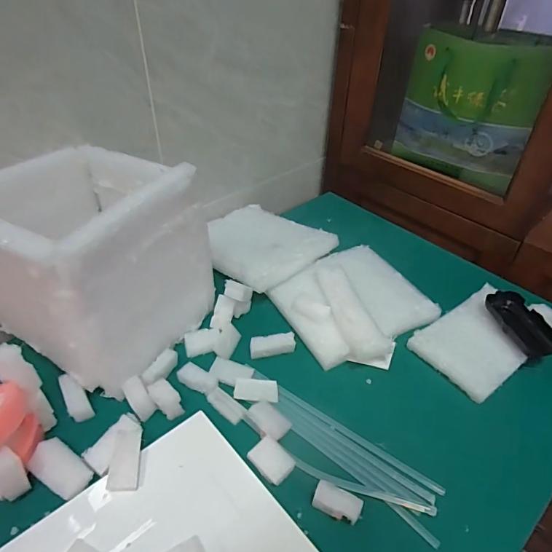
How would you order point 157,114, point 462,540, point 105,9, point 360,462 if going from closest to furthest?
point 462,540 → point 360,462 → point 105,9 → point 157,114

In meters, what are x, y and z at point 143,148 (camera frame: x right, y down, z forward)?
(-0.204, -0.195, 0.636)

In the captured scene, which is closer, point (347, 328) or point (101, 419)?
point (101, 419)

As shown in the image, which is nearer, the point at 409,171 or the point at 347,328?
the point at 347,328

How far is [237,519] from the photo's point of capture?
39.9cm

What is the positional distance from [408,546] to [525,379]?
0.271 m

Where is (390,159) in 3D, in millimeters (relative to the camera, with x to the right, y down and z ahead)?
(233, -237, 842)

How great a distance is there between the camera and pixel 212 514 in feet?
1.324

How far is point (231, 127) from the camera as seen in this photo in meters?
0.735

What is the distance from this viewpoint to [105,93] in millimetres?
566

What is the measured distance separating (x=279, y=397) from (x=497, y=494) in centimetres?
25.1

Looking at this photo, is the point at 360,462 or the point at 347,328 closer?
the point at 360,462

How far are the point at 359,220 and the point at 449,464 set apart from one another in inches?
19.67

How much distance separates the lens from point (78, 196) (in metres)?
0.558

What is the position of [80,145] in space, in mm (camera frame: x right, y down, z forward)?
(-260, -174, 552)

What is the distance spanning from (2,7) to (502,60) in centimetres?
71.6

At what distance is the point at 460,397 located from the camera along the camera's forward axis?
0.524 m

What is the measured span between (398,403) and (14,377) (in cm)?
44.0

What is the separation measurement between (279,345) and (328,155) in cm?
52.7

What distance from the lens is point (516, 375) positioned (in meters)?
0.546

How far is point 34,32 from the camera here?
1.546 ft

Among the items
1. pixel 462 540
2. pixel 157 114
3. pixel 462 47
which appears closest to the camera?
pixel 462 540

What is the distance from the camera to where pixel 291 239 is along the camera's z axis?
708mm
